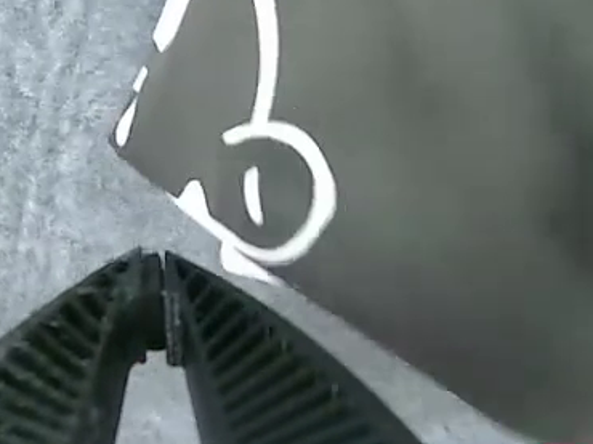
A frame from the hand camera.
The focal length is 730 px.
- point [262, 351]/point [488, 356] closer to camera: Point [262, 351]
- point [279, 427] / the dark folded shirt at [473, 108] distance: 69 millimeters
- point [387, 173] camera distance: 137 millimeters
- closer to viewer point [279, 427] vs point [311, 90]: Point [279, 427]
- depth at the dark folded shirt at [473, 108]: 133 millimeters
